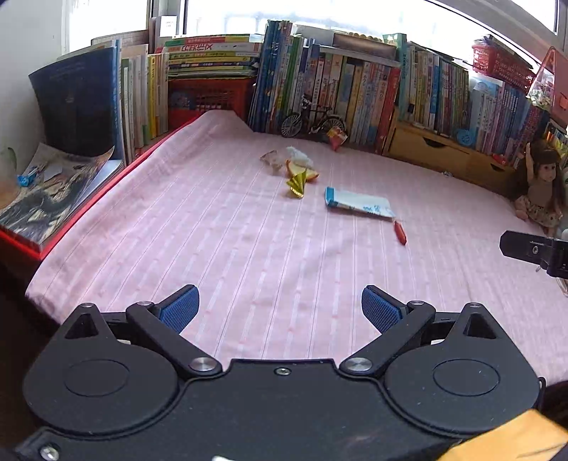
For this image, is the pink striped cloth at x=248, y=255 less than 5 inches away from the camera? Answer yes or no. -> No.
For this image, is pixel x=318, y=24 less than 70 inches away from the camera? Answer yes or no. -> Yes.
For this image, is pixel x=460, y=307 less than 20 inches away from the camera? Answer yes or no. -> Yes.
For this image, is pixel x=235, y=257 less than 5.7 inches away from the camera? Answer yes or no. -> No.
For this image, is pixel x=306, y=106 less than 60 inches away from the camera? Answer yes or no. -> Yes.
For this image, is pixel x=280, y=34 less than 30 inches away from the camera? Answer yes or no. -> Yes.
